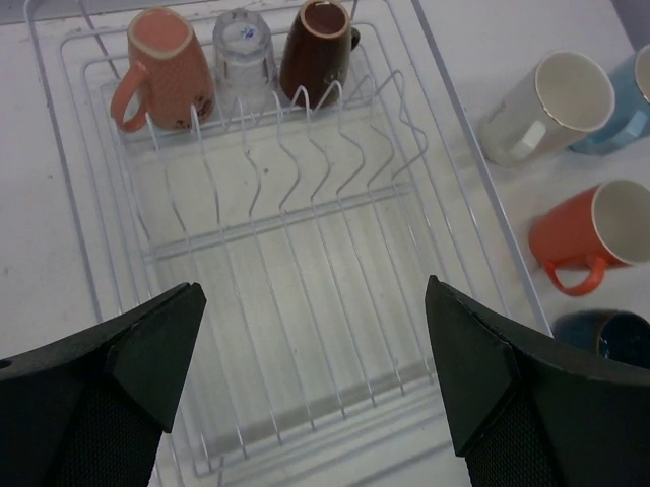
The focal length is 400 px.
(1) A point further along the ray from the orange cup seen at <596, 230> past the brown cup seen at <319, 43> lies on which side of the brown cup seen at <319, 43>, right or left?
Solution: Left
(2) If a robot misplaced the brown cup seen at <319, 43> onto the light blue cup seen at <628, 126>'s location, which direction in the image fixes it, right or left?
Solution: Left
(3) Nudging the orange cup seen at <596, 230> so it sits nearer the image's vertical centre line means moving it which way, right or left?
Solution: Left
